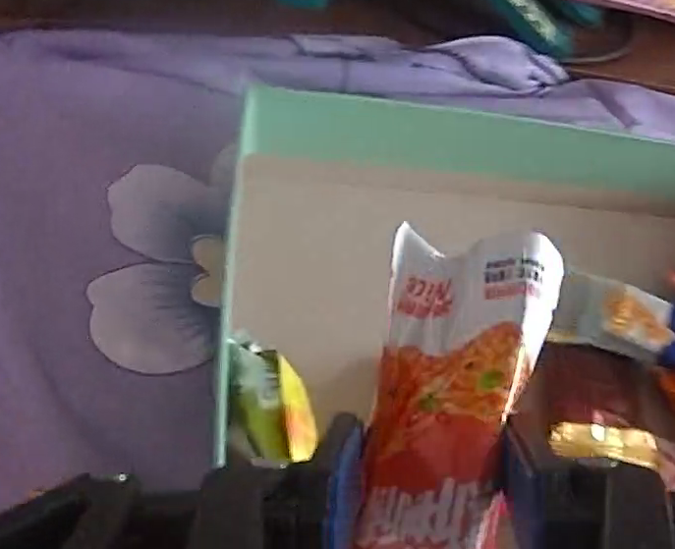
How much greater is the camera distance to the shallow mint-green cardboard box located at <523, 136> than to the tall orange-red noodle snack packet located at <454, 391>?
1: 20.5 centimeters
2: 34.0 centimeters
3: 56.4 centimeters
4: 12.3 centimeters
1
How much greater is the camera distance to the lilac floral cloth located at <26, 263> than to point <443, 348>?
1: 53.7 centimeters
2: 35.7 centimeters
3: 15.8 centimeters
4: 23.8 centimeters
3
How much greater is the camera distance to point <367, 55> than to point <64, 172>?
1: 7.9 centimeters
2: 11.7 centimeters
3: 5.3 centimeters
1
How much greater is the camera distance to point <639, 348> than to point <285, 523>?
1: 44.9 centimeters
2: 10.7 centimeters
3: 5.2 centimeters
4: 21.9 centimeters
4
What is the depth value of point <129, 382>?
1: 52.4 centimeters
2: 29.3 centimeters
2
Less than 20 centimeters between the lens and point <311, 212>?
1: No
2: Yes
1
Distance between the shallow mint-green cardboard box located at <523, 136> and the tall orange-red noodle snack packet located at <454, 391> please
1: 49.9 centimeters
2: 23.6 centimeters
2
